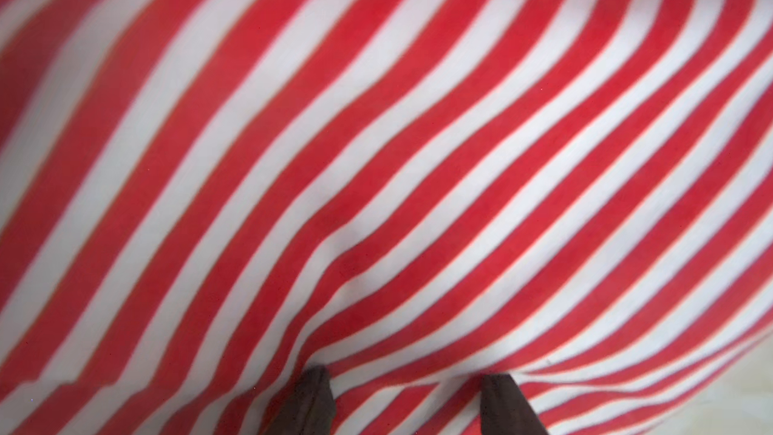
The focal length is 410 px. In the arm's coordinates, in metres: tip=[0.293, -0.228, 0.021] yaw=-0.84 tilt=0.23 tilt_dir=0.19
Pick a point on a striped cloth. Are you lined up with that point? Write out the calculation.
Striped cloth: at (406, 100)
Going straight down, the gripper lands at: (391, 392)
Error right in the picture ~ 0.001 m
Error up in the picture ~ 0.066 m
Picture right, in the arm's axes = (cos(yaw), sin(yaw)) = (cos(-0.84), sin(-0.84)) = (0.667, -0.745)
Picture up, in the arm's axes = (-sin(yaw), cos(yaw)) = (0.745, 0.667)
Move = error right * picture right + error up * picture up = 0.001 * (0.667, -0.745) + 0.066 * (0.745, 0.667) = (0.050, 0.043) m
New position = tip + move = (0.293, -0.228) + (0.050, 0.043) = (0.343, -0.185) m
Distance to move = sqrt(0.050**2 + 0.043**2) = 0.066 m
Lined up (within 0.02 m)? 0.066 >= 0.02, so no
